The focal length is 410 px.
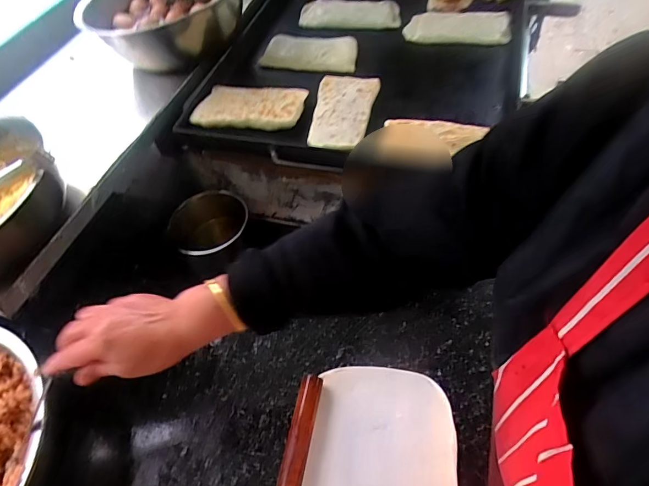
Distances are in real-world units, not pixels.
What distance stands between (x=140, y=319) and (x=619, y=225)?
1.239ft

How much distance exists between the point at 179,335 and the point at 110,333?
6.1 cm

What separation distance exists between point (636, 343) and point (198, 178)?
26.13 inches

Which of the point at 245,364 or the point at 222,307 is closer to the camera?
the point at 222,307

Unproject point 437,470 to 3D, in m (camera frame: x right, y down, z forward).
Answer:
(0.140, 0.282, 0.505)

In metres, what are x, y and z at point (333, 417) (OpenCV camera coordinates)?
(0.013, 0.235, 0.549)

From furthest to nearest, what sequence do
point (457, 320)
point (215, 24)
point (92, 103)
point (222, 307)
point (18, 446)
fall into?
point (92, 103) → point (215, 24) → point (457, 320) → point (18, 446) → point (222, 307)

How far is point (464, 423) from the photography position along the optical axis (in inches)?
20.95

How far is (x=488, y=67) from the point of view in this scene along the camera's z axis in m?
0.688

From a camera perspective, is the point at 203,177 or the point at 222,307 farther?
the point at 203,177

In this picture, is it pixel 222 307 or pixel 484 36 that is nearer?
pixel 222 307

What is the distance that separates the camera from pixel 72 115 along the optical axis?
0.915 metres

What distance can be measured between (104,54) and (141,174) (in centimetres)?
23.2

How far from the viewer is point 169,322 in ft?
1.262

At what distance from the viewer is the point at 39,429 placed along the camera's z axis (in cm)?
47.0

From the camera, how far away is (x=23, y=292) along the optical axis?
1.588 feet

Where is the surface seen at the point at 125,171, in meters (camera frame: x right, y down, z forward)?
(-0.417, -0.150, 0.856)

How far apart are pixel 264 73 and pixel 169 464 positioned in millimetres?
686

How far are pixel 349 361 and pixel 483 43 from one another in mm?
605

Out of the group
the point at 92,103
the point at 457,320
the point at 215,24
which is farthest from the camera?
the point at 92,103

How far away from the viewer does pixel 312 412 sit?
533 mm

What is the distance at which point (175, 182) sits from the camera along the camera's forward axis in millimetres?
889

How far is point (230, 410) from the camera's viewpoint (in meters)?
0.572
